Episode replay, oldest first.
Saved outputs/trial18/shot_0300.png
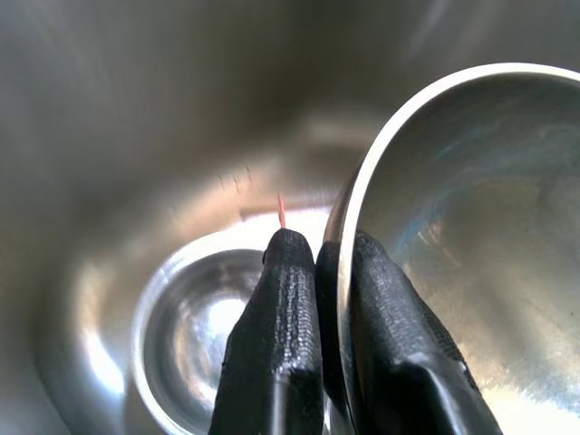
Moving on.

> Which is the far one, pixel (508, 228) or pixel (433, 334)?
I'd go with pixel (508, 228).
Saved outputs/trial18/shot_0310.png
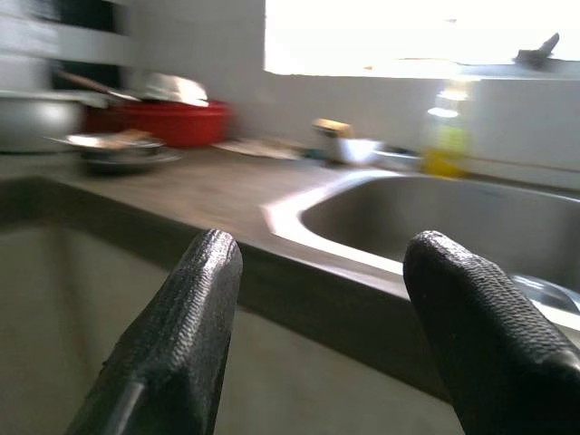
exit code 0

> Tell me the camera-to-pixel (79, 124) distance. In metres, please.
The camera is 0.866 m from pixel (79, 124).
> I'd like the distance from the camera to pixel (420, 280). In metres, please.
I'd say 0.093 m.
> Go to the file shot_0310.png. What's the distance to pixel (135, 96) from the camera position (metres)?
0.871 m from the camera.
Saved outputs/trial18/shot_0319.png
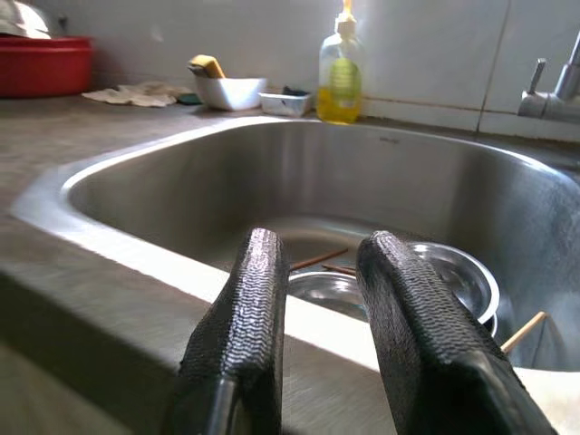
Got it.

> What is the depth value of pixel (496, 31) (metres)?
The depth is 0.509 m.
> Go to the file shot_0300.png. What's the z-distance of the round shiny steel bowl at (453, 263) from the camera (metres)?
Somewhere near 0.139 m.
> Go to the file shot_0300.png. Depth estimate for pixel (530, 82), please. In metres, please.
Estimated at 0.113 m.
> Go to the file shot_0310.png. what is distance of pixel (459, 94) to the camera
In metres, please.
Depth: 0.692 m.
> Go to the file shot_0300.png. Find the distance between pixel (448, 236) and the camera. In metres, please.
Approximately 0.138 m.
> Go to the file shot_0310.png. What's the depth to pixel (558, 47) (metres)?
Roughly 0.700 m.
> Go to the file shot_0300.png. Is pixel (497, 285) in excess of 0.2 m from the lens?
No
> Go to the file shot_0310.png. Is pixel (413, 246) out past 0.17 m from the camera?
No
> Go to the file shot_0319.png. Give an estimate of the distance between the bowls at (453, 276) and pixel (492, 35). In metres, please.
It's about 0.340 m.
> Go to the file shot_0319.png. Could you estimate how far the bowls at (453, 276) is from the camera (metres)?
0.470 m from the camera.
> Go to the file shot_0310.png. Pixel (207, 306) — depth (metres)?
Pixel (207, 306) sits about 0.069 m away.
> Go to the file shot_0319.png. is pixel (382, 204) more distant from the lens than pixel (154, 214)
Yes
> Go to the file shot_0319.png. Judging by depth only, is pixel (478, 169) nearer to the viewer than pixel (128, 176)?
No
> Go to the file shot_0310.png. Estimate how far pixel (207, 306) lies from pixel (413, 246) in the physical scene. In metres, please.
Close to 0.057 m.
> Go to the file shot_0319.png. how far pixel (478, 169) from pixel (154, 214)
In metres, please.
0.427 m
